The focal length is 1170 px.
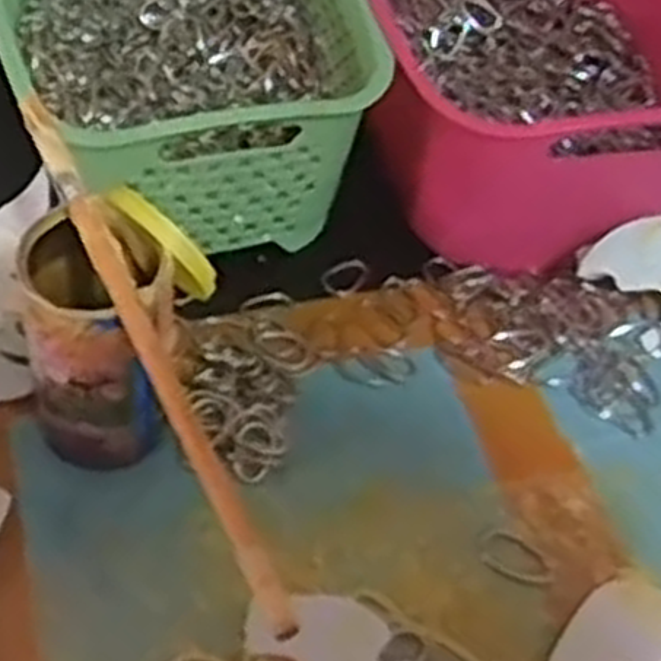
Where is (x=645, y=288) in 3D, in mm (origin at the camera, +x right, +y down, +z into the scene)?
(171, -24, 652)

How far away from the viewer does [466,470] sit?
0.586m

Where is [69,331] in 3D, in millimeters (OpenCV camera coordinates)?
(-106, 1, 471)

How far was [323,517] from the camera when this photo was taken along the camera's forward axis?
0.563m

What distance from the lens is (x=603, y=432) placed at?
1.998 ft

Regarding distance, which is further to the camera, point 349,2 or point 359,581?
point 349,2

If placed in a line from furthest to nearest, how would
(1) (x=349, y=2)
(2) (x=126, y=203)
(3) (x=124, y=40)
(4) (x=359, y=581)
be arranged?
(3) (x=124, y=40)
(1) (x=349, y=2)
(4) (x=359, y=581)
(2) (x=126, y=203)

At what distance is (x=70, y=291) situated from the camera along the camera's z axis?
0.524 metres

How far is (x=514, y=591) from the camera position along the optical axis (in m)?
0.550

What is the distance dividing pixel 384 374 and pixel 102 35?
0.877ft

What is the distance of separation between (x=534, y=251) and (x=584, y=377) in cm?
8.0

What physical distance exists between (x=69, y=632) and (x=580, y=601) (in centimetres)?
22.7

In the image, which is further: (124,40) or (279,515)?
(124,40)

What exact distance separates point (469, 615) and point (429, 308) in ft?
0.553

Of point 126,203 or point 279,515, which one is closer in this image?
point 126,203

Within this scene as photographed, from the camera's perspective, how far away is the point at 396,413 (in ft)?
1.978

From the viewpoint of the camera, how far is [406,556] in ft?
1.813

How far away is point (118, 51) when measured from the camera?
682 millimetres

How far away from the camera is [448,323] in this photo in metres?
0.636

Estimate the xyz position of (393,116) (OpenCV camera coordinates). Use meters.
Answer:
(0.033, -0.112, 0.604)

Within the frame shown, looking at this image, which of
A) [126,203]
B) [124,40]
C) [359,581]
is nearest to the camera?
[126,203]

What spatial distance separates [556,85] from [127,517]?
38.3 centimetres

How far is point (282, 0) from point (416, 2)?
0.314ft
